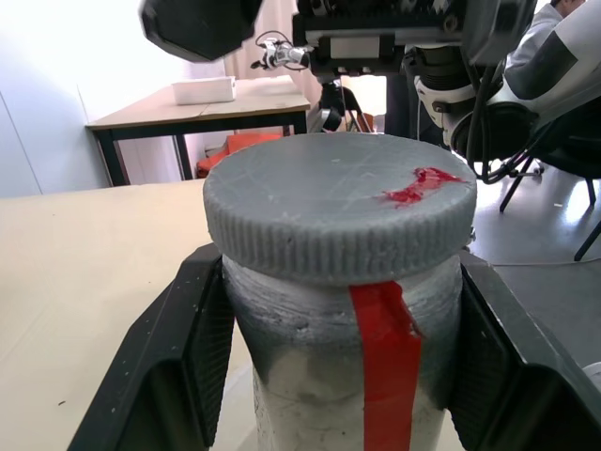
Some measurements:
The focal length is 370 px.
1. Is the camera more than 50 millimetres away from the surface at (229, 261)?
yes
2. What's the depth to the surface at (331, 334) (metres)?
Estimated at 0.061 metres.
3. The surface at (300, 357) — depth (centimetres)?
6.5 centimetres.
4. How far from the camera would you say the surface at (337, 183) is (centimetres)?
It's about 6.7 centimetres away.
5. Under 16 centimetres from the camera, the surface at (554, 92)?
no
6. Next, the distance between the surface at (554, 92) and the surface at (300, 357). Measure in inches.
Just about 13.7 inches.
